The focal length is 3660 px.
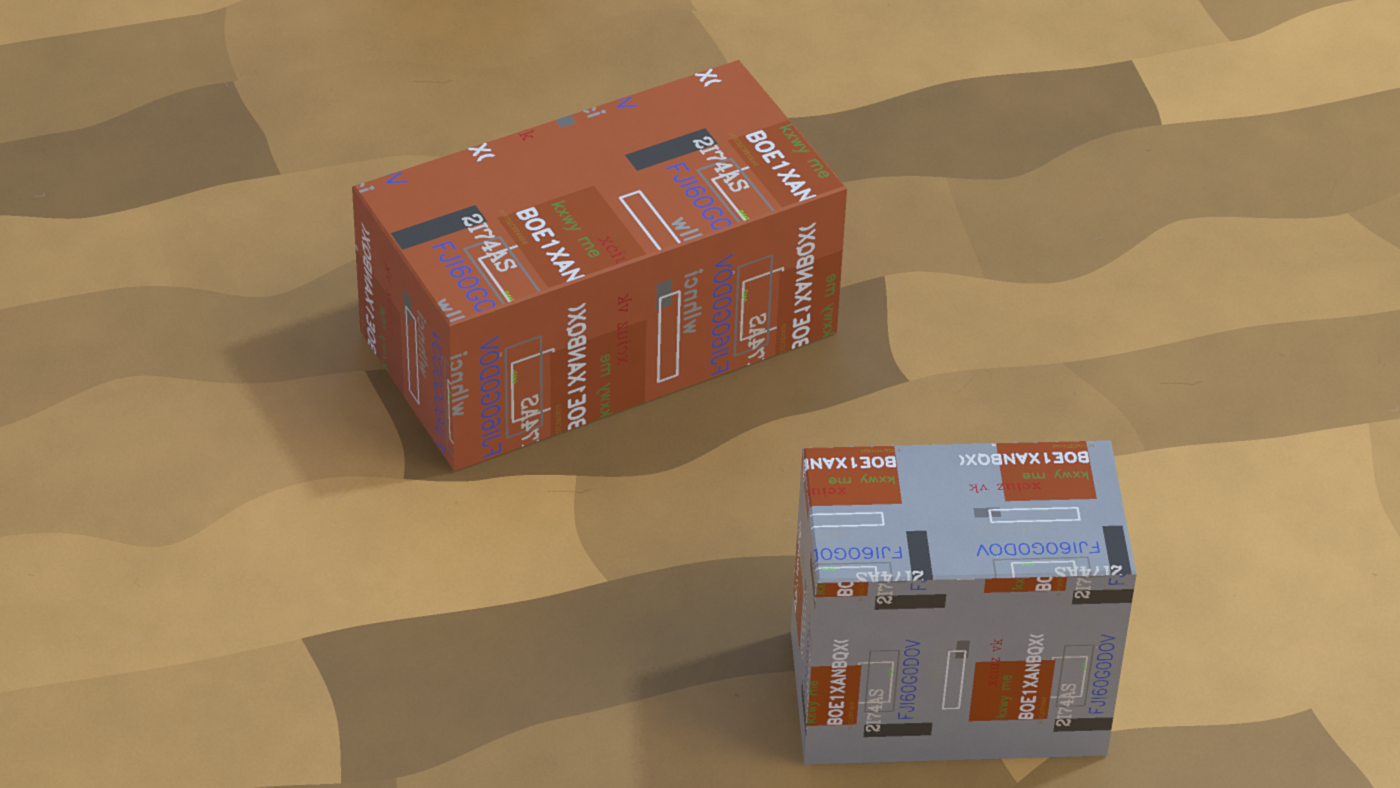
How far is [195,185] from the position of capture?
4.041 ft

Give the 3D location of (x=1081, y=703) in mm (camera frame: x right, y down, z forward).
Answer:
(109, 89, 1047)

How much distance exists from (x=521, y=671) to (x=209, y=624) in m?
0.10

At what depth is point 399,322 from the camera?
1140mm

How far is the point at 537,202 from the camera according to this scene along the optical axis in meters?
1.13

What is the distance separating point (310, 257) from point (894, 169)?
201mm

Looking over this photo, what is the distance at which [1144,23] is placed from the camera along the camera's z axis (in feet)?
4.28

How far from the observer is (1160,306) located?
1201 mm

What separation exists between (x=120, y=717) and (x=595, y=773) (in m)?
0.14

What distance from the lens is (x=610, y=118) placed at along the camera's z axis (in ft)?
3.82

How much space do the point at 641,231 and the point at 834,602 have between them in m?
0.17

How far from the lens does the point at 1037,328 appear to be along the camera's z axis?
46.95 inches

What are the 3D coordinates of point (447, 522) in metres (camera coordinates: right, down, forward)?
(-0.078, 0.040, 1.125)

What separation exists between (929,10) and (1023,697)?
346mm

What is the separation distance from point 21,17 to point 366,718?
350 millimetres

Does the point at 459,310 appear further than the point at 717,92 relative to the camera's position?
No

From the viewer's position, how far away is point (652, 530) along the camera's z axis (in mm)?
1125

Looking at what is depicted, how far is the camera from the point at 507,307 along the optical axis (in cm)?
110.2

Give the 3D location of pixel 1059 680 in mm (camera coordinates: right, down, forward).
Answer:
(102, 81, 1039)
